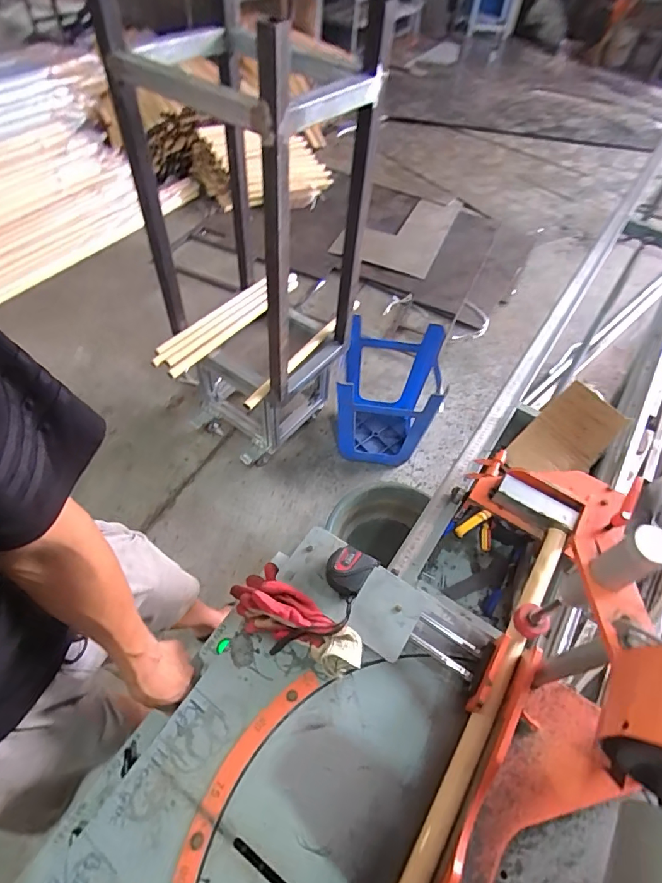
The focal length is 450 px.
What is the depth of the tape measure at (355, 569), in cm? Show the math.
Opposite edges: (369, 555), (340, 597)
Real size ≈ 7.2 cm
Size in the image = √((369 - 340)² + (597 - 555)²) = 51 px
Depth = focal length × real size / size in the image = 450 × 7.2 / 51 = 63.5 cm
